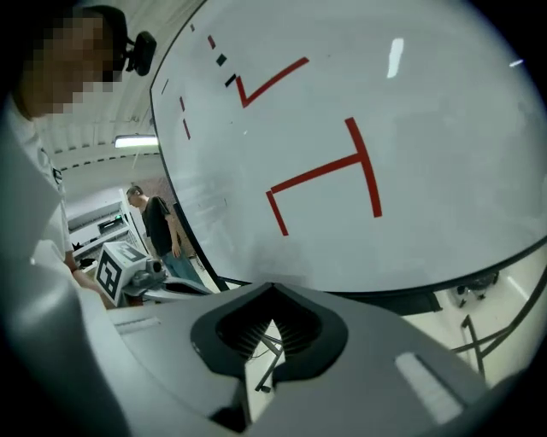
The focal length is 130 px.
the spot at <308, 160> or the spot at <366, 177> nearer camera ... The spot at <366, 177>
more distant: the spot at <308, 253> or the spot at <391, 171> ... The spot at <308, 253>
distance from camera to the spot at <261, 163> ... 19.1 cm
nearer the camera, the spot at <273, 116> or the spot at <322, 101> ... The spot at <322, 101>
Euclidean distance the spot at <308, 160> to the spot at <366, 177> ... 7.4 cm
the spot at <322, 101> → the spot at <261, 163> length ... 12.0 cm
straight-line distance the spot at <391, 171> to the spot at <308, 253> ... 17.0 cm
